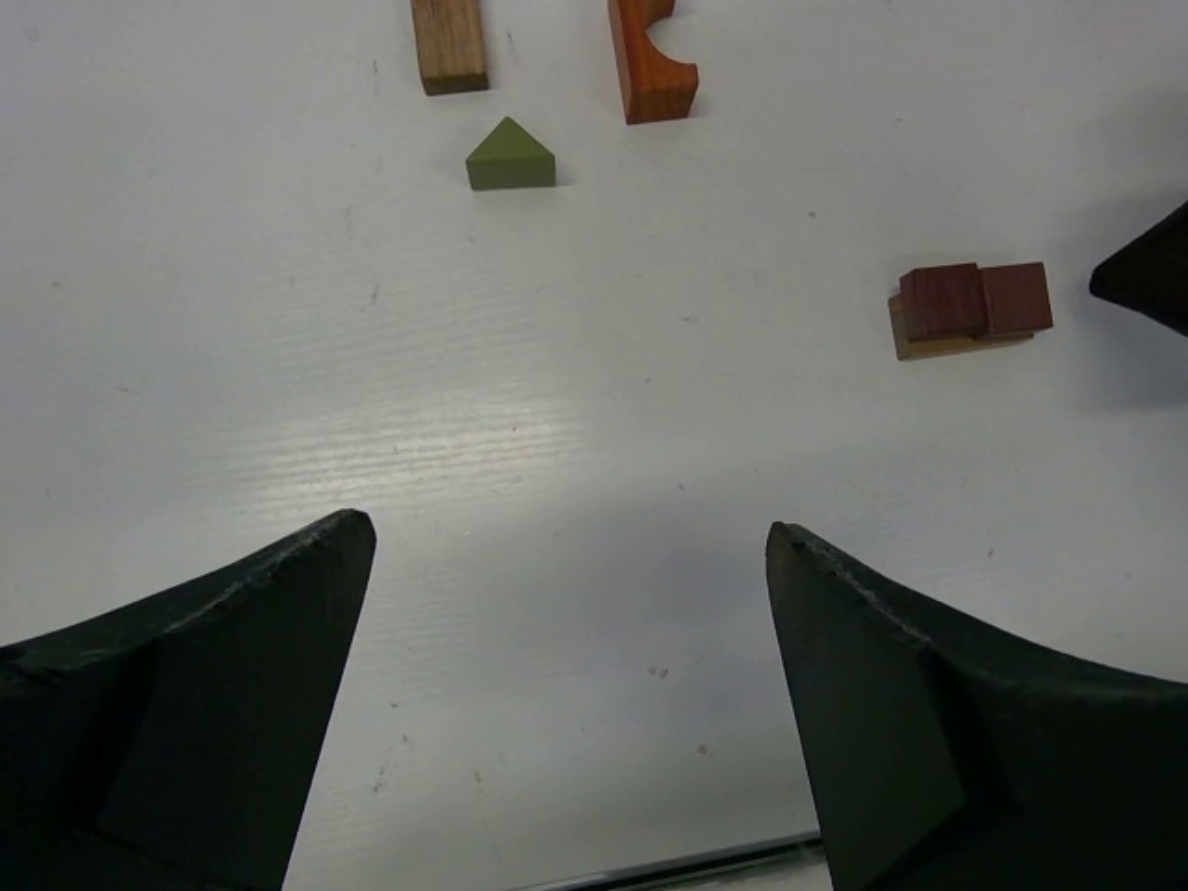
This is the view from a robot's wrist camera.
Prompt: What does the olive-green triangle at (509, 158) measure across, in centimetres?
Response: Around 3.2 cm

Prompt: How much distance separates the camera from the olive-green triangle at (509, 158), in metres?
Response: Around 0.308 m

